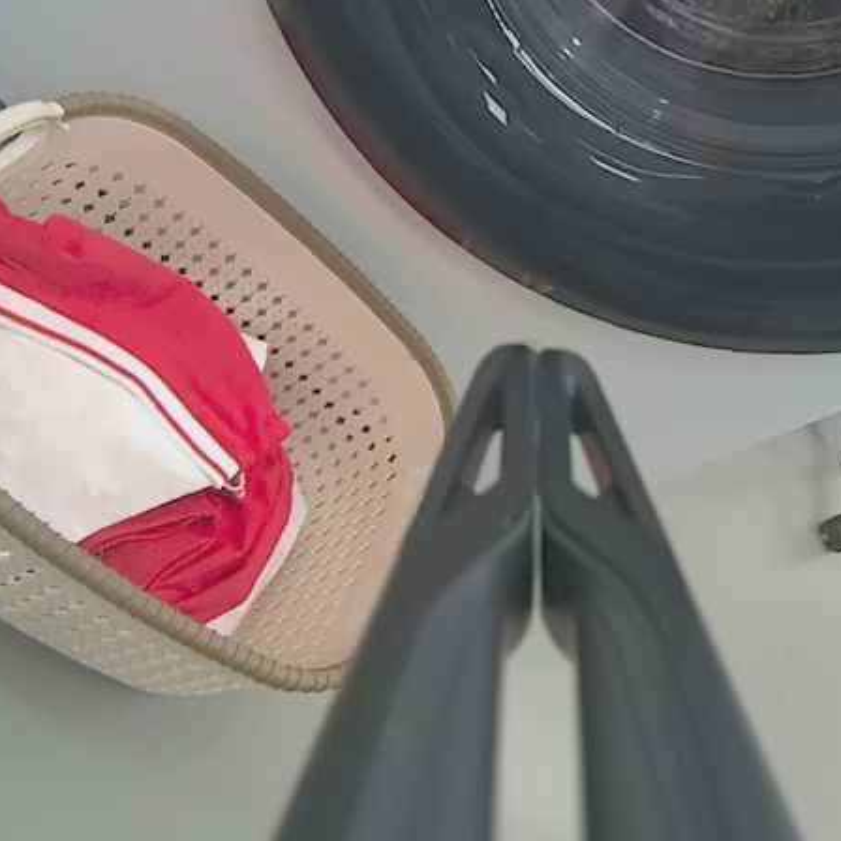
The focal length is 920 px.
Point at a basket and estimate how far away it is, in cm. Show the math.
Pixel: (96, 158)
Edge pixels: (6, 621), (273, 194)
Apparent span = sqrt((273 - 6)**2 + (621 - 194)**2) = 504 px
Real span ~ 23.7 cm
Distance from the camera = focal length * real span / apparent span = 920 * 23.7 / 504 = 43.3 cm
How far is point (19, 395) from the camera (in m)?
0.41
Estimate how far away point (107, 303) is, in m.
0.44
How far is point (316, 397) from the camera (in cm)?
55.9
